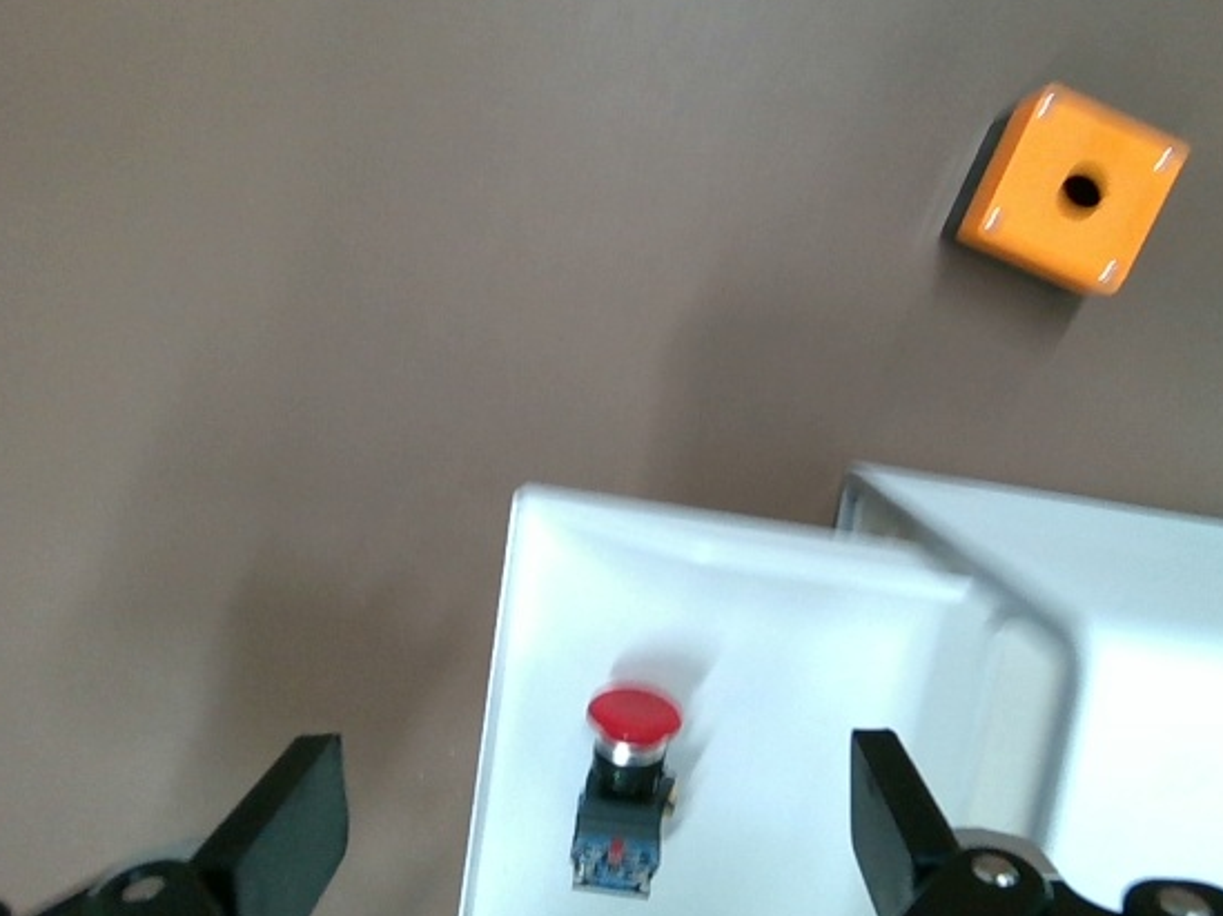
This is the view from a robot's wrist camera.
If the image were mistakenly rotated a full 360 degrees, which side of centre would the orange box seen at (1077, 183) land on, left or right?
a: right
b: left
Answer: a
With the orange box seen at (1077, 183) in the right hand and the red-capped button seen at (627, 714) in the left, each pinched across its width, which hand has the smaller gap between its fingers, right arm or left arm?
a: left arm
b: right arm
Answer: a
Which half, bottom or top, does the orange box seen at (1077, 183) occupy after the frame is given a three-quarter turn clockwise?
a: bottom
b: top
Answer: b
